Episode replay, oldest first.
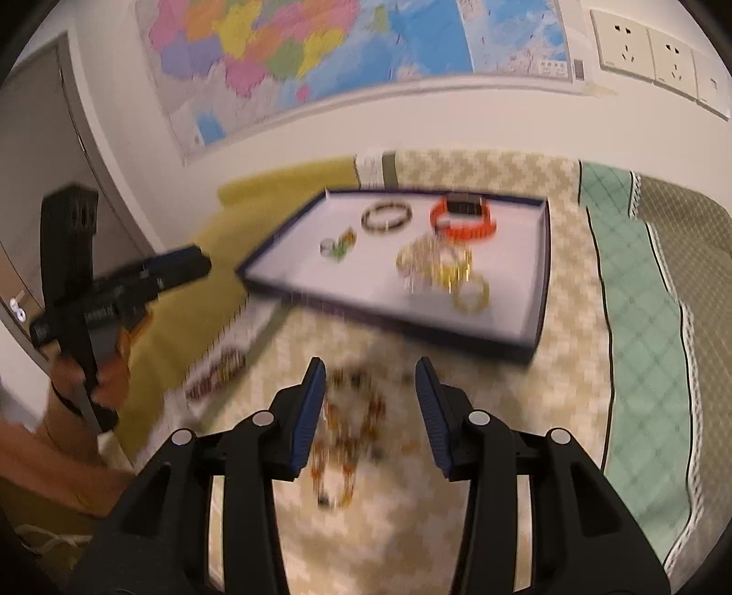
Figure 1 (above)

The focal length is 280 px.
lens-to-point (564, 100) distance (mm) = 225
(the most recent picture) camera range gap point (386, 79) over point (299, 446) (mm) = 246
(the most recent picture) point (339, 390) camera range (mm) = 191
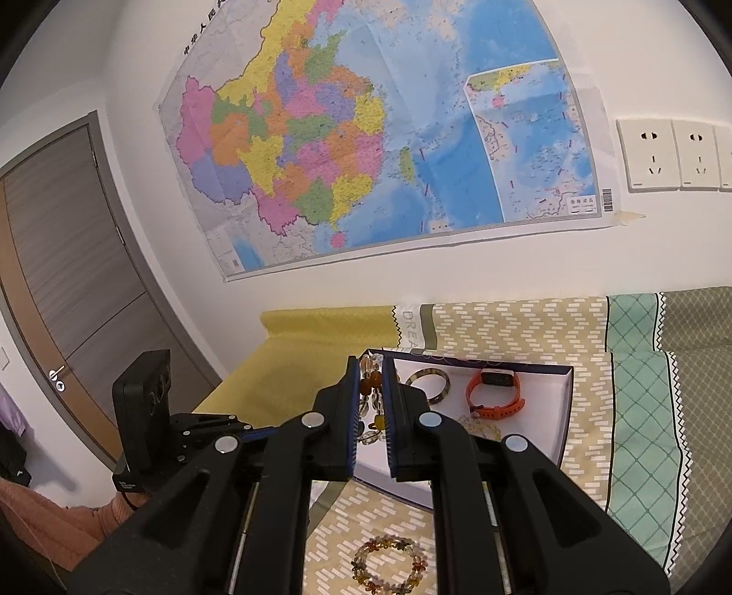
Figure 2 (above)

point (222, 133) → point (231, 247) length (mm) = 314
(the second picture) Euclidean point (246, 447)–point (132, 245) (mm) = 1592
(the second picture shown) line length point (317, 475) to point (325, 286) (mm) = 510
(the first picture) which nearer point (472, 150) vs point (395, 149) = point (472, 150)
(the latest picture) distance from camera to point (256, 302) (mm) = 773
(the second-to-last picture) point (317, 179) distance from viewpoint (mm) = 470
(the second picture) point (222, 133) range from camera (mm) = 471
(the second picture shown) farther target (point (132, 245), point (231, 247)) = point (132, 245)
